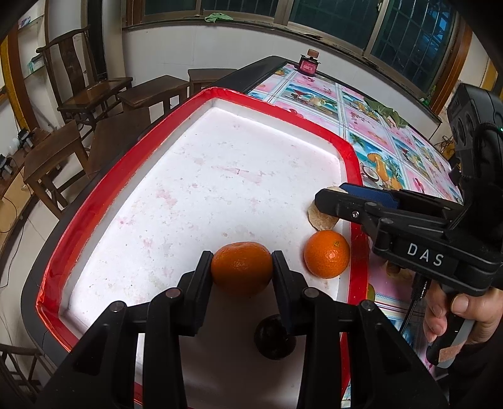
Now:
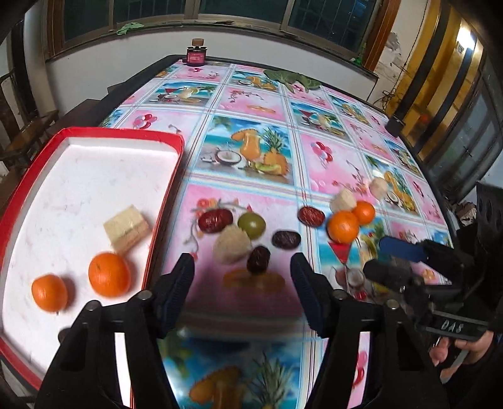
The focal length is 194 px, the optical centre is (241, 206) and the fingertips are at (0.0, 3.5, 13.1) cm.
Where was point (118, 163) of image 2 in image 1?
[290, 147]
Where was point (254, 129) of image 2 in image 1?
[379, 155]
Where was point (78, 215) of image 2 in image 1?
[260, 185]
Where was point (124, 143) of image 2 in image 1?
[291, 130]
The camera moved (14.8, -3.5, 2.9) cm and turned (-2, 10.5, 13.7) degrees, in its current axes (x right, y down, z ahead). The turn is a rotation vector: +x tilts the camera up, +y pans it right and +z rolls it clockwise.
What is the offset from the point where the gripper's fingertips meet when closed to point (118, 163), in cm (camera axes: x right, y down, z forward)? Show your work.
In image 1: (290, 147)
Lens distortion: too large to triangulate
Depth ≈ 19.7 cm
Right of the camera ≈ -14.9 cm
Down from the camera ≈ -5.1 cm
From the fingertips = (right, down, depth) - fingertips = (-14.9, -5.1, 19.7) - (0.0, 3.5, 13.1) = (-14.9, -8.6, 6.6) cm
Is that point where the fingertips would close? no
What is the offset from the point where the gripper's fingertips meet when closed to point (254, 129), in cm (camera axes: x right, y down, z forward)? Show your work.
In image 1: (379, 155)
Lens distortion: too large to triangulate
Depth ≈ 28.7 cm
Right of the camera ≈ 2.0 cm
Down from the camera ≈ -12.0 cm
From the fingertips = (right, down, depth) - fingertips = (2.0, -12.0, 28.7) - (0.0, 3.5, 13.1) = (2.0, -15.5, 15.6) cm
Is that point where the fingertips would close? no
